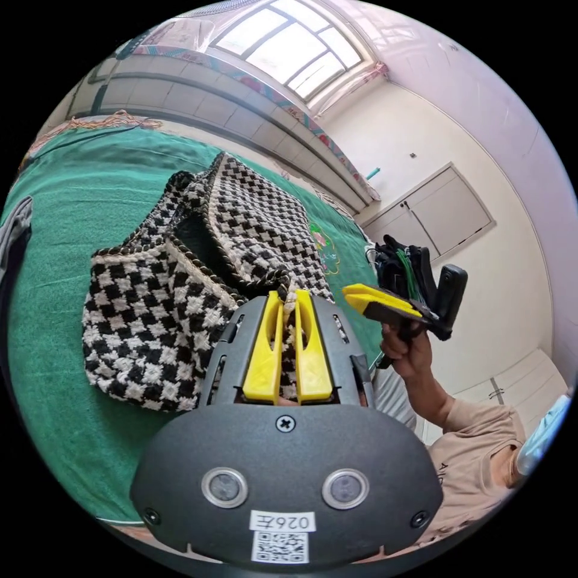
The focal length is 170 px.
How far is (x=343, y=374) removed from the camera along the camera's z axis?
69mm

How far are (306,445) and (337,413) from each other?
0.049 ft

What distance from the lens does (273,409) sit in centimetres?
5.0

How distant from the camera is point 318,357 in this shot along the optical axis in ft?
0.253

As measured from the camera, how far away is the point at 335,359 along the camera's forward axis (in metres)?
0.075

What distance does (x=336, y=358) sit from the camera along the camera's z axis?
2.96 inches

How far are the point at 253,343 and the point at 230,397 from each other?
0.030 metres

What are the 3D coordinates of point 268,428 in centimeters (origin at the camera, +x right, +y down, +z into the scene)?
(-0.7, 4.3, 4.4)

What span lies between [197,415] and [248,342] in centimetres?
4.3

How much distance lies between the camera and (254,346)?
0.269 feet

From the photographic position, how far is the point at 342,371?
0.229 feet

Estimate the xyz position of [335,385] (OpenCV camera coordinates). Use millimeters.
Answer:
(19, 39, 65)

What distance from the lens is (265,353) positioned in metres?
0.079

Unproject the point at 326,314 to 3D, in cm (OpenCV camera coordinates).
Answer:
(2.1, 1.2, 9.9)

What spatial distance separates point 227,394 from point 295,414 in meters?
0.030

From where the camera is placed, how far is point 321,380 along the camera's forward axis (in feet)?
0.221
